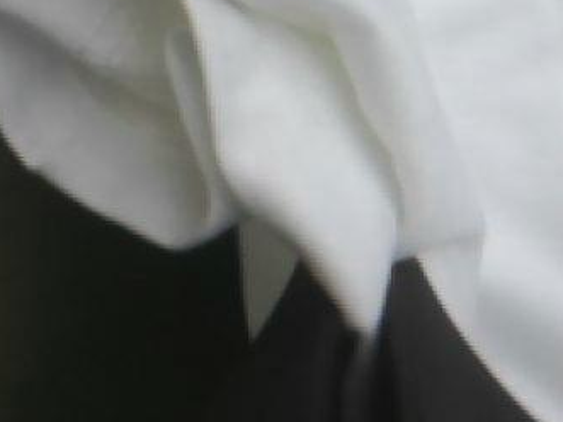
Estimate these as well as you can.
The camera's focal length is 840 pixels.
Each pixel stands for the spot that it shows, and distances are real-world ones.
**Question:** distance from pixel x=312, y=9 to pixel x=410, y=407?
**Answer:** 6cm

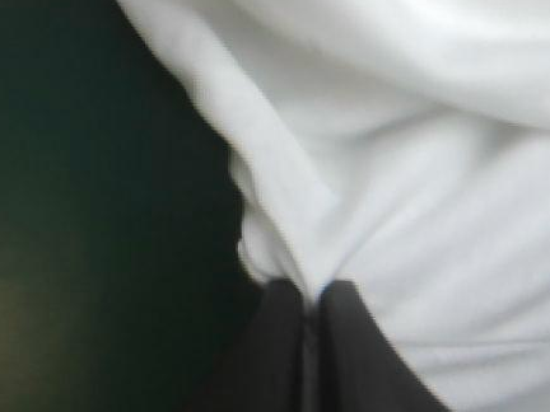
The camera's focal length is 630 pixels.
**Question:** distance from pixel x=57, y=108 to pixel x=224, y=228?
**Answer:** 6cm

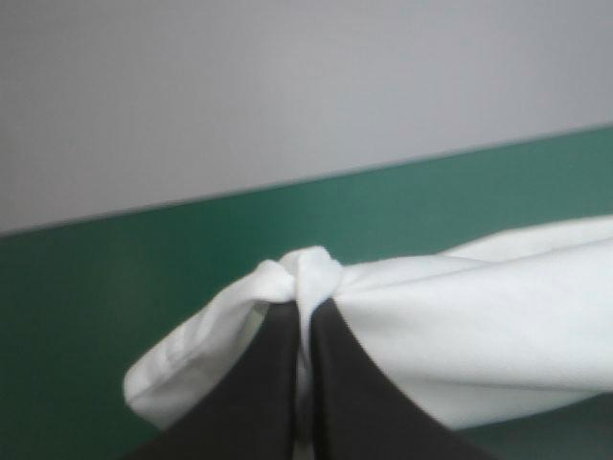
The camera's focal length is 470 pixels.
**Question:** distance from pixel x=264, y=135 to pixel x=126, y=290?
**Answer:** 22cm

